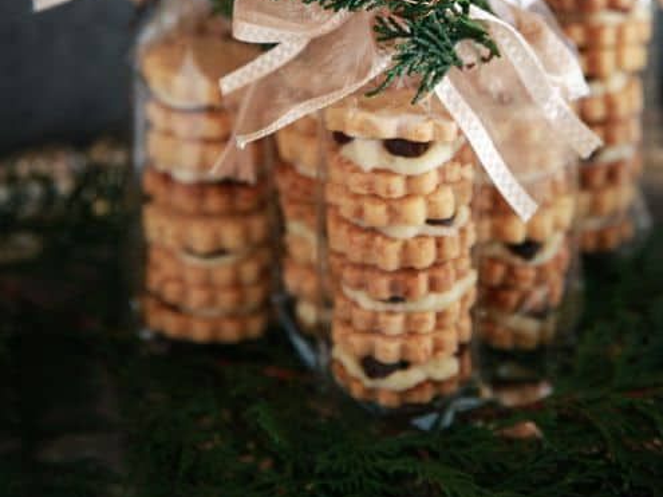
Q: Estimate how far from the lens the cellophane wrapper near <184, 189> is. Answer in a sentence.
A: The camera is 534 millimeters from the cellophane wrapper near <184, 189>.
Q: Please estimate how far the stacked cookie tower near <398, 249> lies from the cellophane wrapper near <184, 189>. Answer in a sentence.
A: My estimate is 85 millimeters.
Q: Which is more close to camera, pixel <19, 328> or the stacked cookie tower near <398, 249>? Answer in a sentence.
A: That's the stacked cookie tower near <398, 249>.
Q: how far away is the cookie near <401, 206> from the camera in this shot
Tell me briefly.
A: Approximately 473 millimeters.
